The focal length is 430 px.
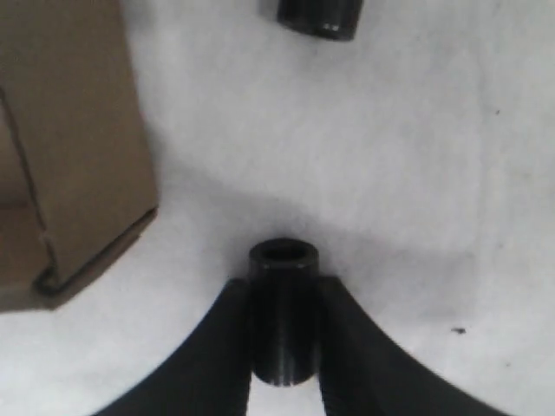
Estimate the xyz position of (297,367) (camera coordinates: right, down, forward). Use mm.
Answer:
(5, 44, 108)

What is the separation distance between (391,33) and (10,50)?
8.2 cm

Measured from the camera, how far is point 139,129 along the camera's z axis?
10.6 cm

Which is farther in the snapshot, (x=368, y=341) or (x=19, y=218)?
(x=19, y=218)

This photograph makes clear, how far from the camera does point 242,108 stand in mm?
113

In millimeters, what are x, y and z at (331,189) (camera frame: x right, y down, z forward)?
(15, 0, 118)

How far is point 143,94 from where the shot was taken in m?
0.113

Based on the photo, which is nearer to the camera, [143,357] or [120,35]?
[120,35]

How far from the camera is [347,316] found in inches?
3.59

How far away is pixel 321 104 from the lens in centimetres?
11.2

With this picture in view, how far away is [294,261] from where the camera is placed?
106 mm

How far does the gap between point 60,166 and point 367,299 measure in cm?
9.0

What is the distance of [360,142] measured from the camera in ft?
0.375

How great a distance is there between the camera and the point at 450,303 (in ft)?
0.410

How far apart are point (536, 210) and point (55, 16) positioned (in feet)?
0.398

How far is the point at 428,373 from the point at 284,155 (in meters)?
0.064

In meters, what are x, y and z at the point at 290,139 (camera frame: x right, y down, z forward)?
(0.003, -0.014, 0.114)

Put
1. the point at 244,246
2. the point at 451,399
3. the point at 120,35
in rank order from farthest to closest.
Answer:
1. the point at 244,246
2. the point at 120,35
3. the point at 451,399

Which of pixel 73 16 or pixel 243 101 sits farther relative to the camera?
pixel 243 101

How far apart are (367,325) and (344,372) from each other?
0.014 metres

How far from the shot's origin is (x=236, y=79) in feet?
0.365

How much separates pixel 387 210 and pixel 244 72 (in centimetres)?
5.4

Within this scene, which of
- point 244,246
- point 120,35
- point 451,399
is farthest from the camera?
point 244,246
